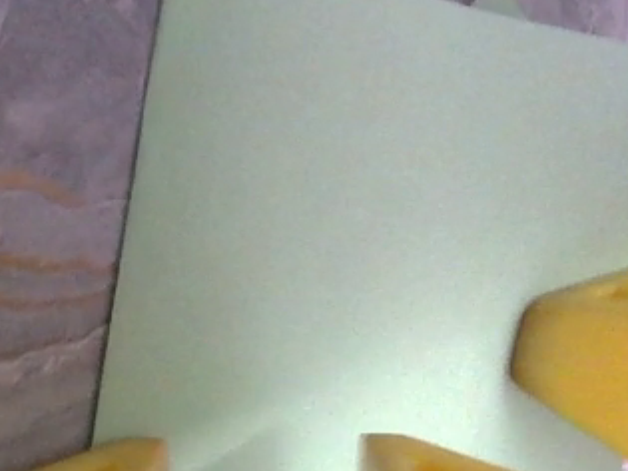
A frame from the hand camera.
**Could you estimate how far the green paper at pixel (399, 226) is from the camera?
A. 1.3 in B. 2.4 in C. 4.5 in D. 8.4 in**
C

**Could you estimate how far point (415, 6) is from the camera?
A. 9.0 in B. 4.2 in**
B

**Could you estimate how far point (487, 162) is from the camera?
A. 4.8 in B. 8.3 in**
A

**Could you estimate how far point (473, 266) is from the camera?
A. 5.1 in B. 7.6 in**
A

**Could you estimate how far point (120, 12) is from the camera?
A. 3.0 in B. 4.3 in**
A

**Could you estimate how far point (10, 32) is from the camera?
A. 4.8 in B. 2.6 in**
B

